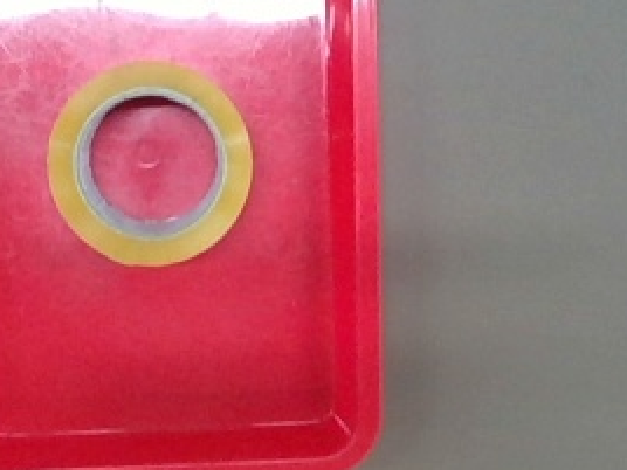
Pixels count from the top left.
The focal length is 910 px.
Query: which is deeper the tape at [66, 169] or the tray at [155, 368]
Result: The tray
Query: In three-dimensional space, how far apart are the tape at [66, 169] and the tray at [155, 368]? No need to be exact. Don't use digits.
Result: Fourteen centimetres
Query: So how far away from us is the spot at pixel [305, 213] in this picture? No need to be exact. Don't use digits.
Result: Fifty-five centimetres
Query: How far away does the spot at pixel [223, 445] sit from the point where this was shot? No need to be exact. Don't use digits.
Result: Fifty-five centimetres
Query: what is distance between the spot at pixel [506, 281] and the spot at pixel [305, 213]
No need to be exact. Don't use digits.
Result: Thirteen centimetres
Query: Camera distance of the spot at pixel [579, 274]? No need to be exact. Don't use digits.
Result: Fifty-eight centimetres
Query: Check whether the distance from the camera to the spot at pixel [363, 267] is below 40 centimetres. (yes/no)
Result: No
